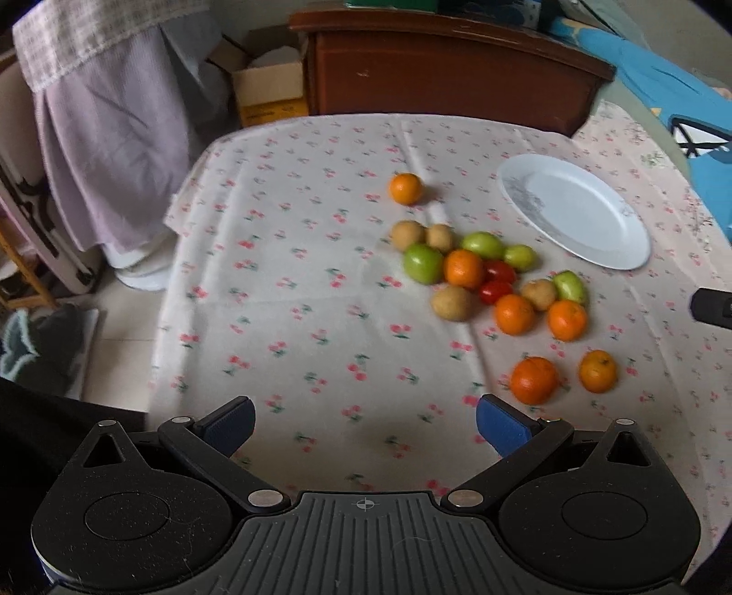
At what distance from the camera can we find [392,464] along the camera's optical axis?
18.6 cm

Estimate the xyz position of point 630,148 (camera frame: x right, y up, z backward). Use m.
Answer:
(0.390, 0.248, -0.347)

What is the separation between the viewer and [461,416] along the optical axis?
203 mm

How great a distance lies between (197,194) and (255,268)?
15.0 cm

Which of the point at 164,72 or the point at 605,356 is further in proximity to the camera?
the point at 164,72

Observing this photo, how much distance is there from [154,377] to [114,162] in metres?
0.458

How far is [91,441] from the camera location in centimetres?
6.6

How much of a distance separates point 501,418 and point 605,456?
50 millimetres

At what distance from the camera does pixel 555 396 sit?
21.0 cm

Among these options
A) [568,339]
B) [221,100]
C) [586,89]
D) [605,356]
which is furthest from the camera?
[221,100]

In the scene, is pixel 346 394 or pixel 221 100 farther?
pixel 221 100

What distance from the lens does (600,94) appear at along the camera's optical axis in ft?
1.244

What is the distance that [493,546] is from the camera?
0.149ft

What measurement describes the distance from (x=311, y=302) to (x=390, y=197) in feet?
0.489

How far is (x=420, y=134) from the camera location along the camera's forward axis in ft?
1.331

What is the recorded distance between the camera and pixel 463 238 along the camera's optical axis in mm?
294

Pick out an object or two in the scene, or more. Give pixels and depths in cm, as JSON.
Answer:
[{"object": "cloth-draped chair", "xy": [105, 115], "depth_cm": 34.9}, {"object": "cherry-print tablecloth", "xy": [298, 298], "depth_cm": 25.2}, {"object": "dark wooden cabinet", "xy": [449, 69], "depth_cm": 37.5}, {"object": "white plate", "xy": [577, 208], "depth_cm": 33.6}]

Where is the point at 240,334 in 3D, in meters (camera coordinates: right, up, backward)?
(-0.090, -0.013, -0.231)
